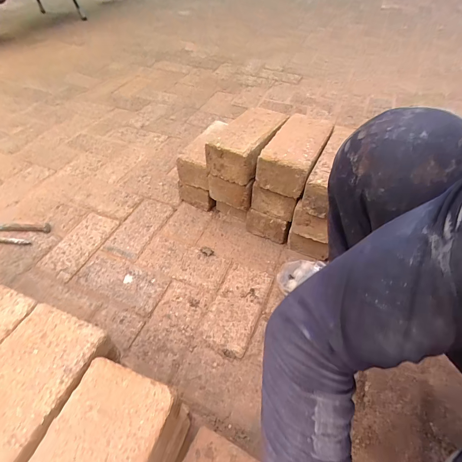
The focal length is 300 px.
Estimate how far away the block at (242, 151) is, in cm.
69.0
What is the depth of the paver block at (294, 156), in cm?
66.2
